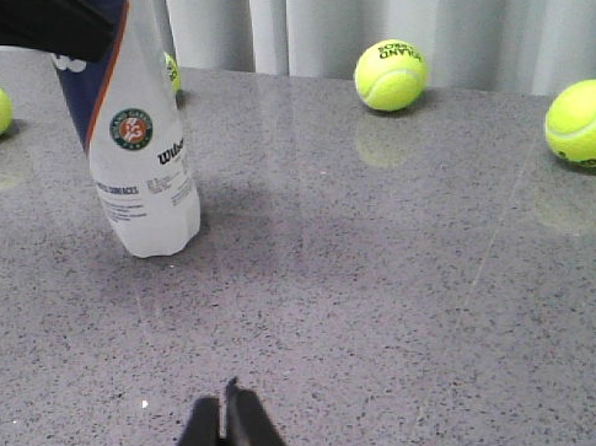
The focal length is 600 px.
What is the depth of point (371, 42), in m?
0.677
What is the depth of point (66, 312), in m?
0.442
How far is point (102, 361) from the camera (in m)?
0.397
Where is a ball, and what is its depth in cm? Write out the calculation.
Location: (579, 118)
Endpoints: (578, 81), (578, 165)
Apparent size = 165 - 81 = 84 px
True size ≈ 6.5 cm
Distance from the camera = focal length · true size / apparent size = 600 · 6.5 / 84 = 46.4 cm
